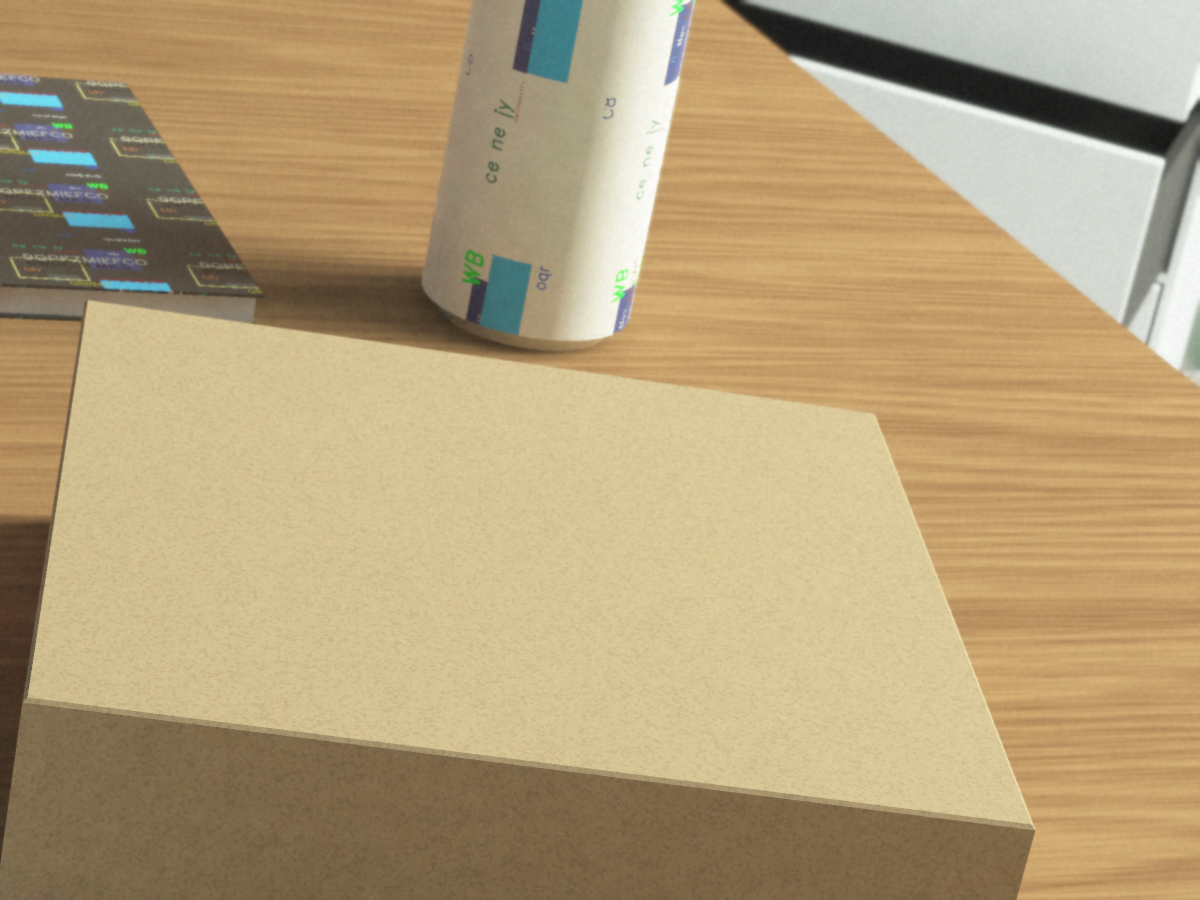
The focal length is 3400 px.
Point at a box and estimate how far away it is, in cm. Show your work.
Pixel: (484, 640)
Endpoints: (38, 599), (998, 737)
Span in the image = √((998 - 38)² + (737 - 599)²) = 970 px
Real span ≈ 19.9 cm
Depth = focal length × real span / span in the image = 3400 × 19.9 / 970 = 69.8 cm
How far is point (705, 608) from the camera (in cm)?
73.5
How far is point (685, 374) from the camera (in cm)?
102.3
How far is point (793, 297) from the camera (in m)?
1.103
